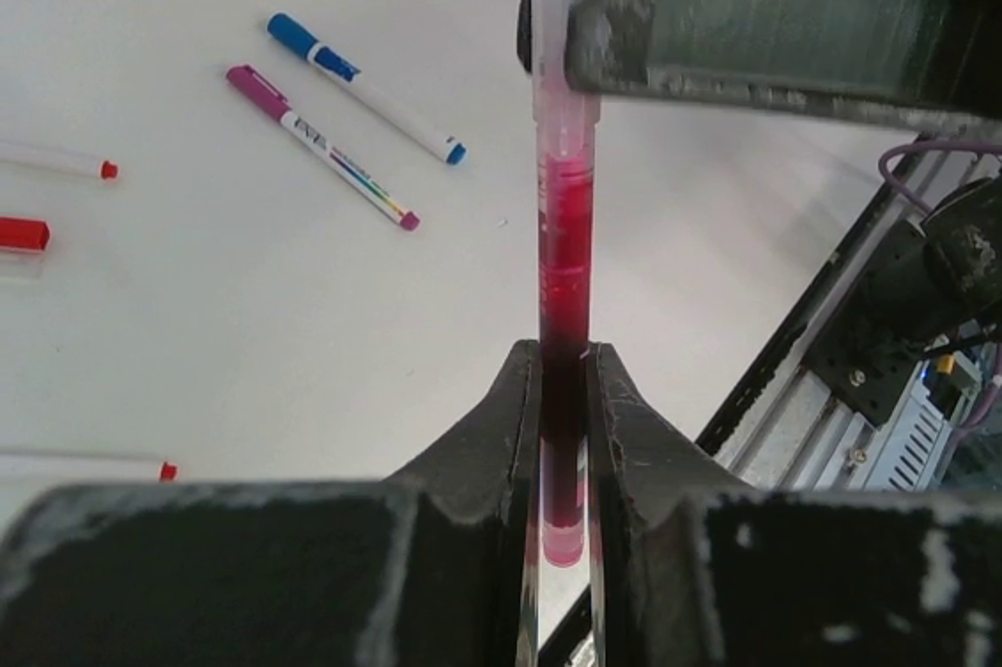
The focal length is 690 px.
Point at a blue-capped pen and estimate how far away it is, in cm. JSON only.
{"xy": [285, 29], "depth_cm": 42.4}
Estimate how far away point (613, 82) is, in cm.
9.9
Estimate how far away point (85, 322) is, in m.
0.31
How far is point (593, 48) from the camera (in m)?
0.10
